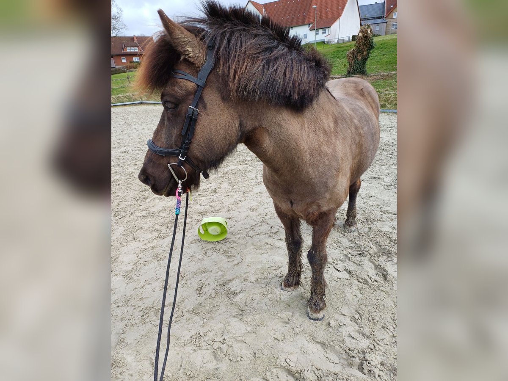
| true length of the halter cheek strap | 420mm |
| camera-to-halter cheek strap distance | 1123mm |
